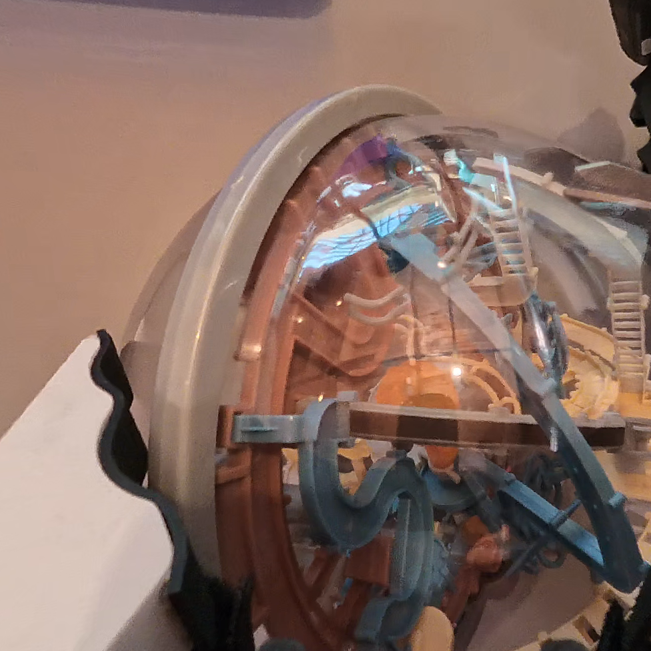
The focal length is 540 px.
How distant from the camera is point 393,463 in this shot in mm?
117

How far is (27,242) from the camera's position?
0.302m

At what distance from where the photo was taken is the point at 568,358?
0.412ft

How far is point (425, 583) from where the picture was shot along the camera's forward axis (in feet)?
0.374

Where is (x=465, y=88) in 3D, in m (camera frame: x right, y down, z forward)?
(0.089, -0.140, 0.324)

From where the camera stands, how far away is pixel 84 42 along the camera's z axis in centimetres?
32.2

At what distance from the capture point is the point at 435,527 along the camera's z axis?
0.116m

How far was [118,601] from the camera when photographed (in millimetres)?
68

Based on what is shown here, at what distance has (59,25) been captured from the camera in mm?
323

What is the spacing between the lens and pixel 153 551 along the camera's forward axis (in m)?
0.074
